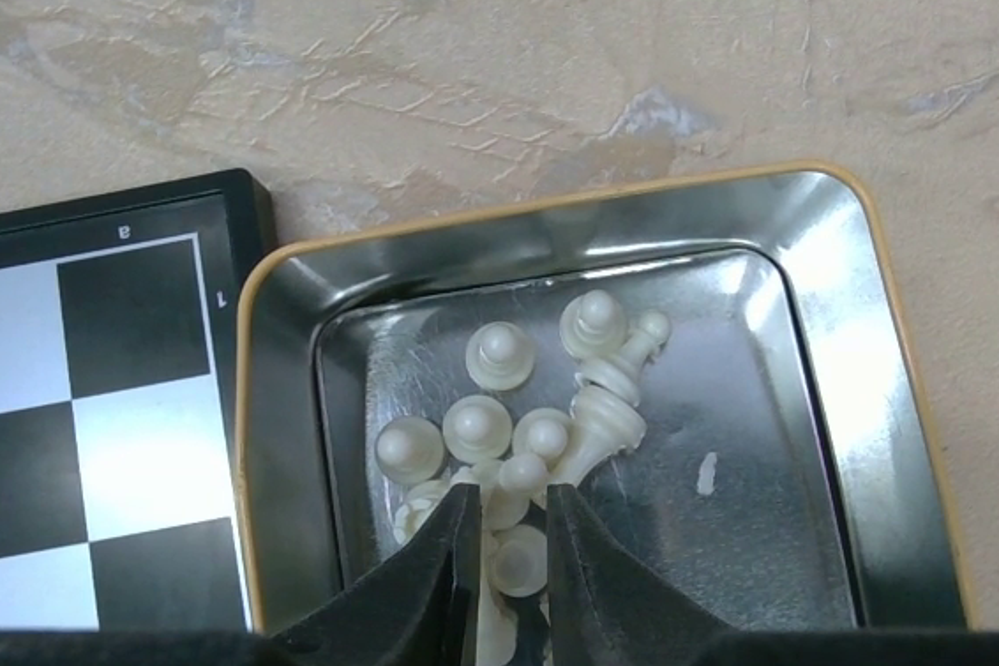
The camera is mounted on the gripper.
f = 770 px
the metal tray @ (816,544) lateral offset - right by 6.8 cm
